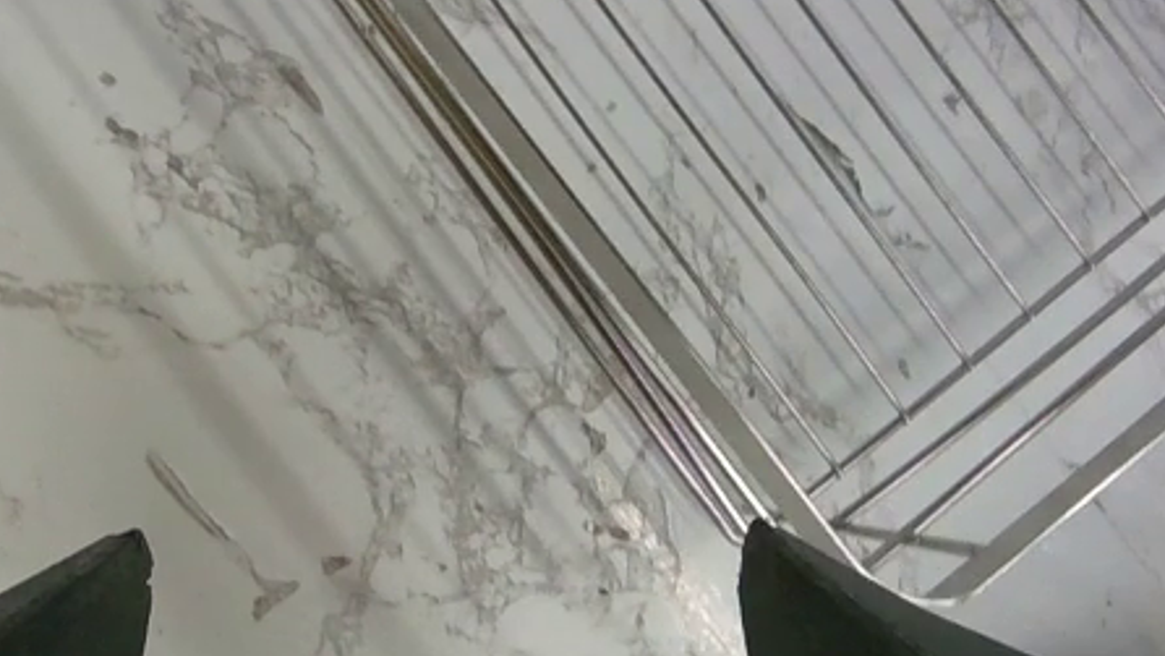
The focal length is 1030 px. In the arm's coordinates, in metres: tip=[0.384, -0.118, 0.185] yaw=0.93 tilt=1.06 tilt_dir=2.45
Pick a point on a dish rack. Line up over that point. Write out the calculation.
Dish rack: pixel (847, 100)
Where the gripper would land: (393, 582)
Gap right in the image ≈ 0.159 m
Gap up in the image ≈ 0.168 m
Image right, in the arm's axes = (cos(yaw), sin(yaw)) = (cos(0.93), sin(0.93)) = (0.598, 0.802)
Image up, in the arm's axes = (-sin(yaw), cos(yaw)) = (-0.802, 0.598)
Move = gap right × image right + gap up × image up = 0.159 × (0.598, 0.802) + 0.168 × (-0.802, 0.598) = (-0.040, 0.228) m
Target = tip + move = (0.384, -0.118) + (-0.040, 0.228) = (0.344, 0.110) m
Length of the move = √((-0.040)² + 0.228²) = 0.231 m
Already lined up (within 0.02 m)? 0.231 ≥ 0.02, so no
